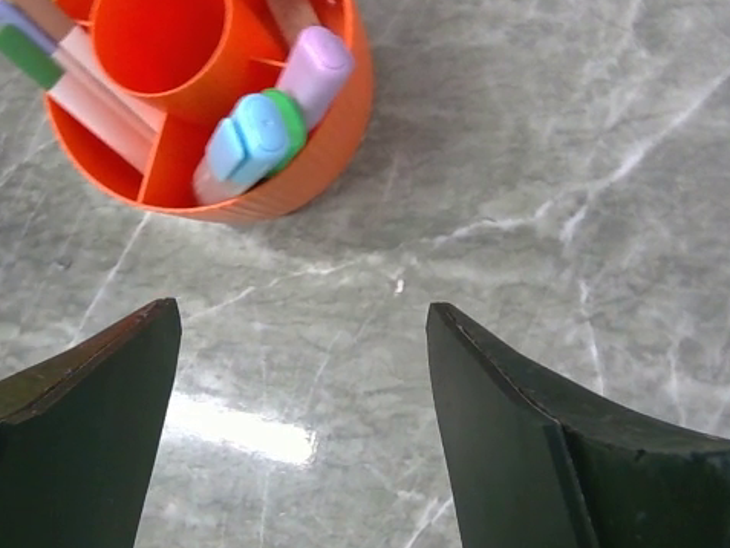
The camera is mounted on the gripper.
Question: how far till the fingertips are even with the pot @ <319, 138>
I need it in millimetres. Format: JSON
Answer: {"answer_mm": 118}

